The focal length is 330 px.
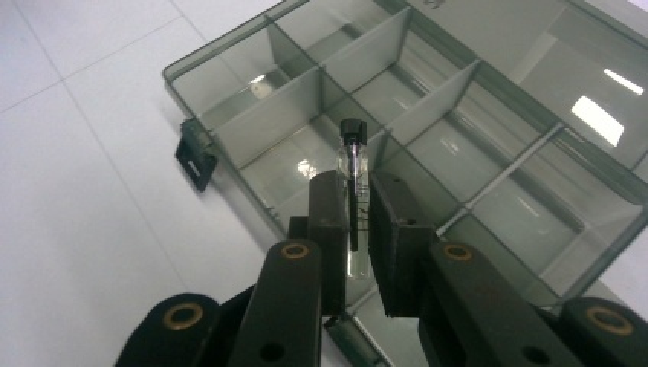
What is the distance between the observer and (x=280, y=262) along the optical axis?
66 mm

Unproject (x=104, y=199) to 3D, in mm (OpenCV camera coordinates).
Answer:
(-123, 9, 185)

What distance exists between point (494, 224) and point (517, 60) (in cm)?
11.4

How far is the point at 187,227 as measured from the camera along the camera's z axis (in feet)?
0.584

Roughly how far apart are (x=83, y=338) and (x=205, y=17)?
0.212 metres

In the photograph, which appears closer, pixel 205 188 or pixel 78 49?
pixel 205 188

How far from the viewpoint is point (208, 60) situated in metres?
0.172

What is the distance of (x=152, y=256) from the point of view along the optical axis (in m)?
0.172

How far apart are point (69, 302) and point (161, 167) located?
81mm

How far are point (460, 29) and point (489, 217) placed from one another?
131 millimetres

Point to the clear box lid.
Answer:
(604, 107)

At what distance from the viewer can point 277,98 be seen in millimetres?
161

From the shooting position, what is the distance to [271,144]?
0.621ft

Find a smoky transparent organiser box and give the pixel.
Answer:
(231, 84)

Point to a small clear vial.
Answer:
(352, 162)

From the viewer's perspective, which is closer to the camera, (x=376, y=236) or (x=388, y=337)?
(x=376, y=236)

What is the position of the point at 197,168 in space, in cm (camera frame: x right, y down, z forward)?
(-6.7, -0.7, 17.6)

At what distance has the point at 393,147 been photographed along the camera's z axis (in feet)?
0.495

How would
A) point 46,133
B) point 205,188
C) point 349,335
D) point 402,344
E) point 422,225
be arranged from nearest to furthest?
1. point 422,225
2. point 349,335
3. point 402,344
4. point 205,188
5. point 46,133

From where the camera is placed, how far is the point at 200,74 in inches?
6.79
